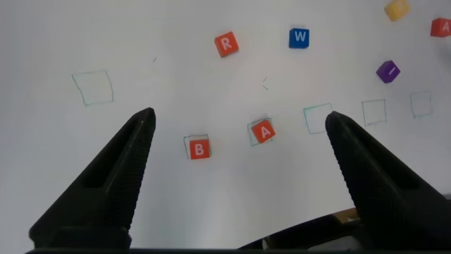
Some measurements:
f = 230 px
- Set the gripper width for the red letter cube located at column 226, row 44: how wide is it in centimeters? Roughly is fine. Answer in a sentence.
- The physical width of the red letter cube located at column 226, row 44 comes out to 3 centimeters.
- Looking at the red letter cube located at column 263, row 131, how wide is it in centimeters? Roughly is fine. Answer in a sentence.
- From the image, the width of the red letter cube located at column 263, row 131 is estimated at 3 centimeters.
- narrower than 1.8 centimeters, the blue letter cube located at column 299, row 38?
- No.
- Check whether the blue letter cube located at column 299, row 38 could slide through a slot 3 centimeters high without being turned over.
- Yes.
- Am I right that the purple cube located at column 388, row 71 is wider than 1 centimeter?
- Yes.
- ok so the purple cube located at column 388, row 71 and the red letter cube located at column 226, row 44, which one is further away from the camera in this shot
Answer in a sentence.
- Between the purple cube located at column 388, row 71 and the red letter cube located at column 226, row 44, the more distant from the lens is the purple cube.
